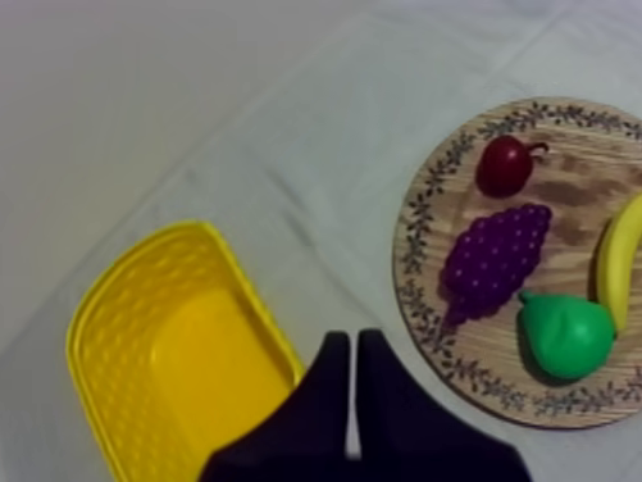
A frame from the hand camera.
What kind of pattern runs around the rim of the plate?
A dark leafy vine pattern

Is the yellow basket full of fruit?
No, it looks empty.

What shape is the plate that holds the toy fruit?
Round

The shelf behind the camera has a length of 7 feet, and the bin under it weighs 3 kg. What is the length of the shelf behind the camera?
The shelf behind the camera is 7 feet long.

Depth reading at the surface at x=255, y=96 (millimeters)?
611

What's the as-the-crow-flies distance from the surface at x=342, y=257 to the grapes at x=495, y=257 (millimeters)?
159

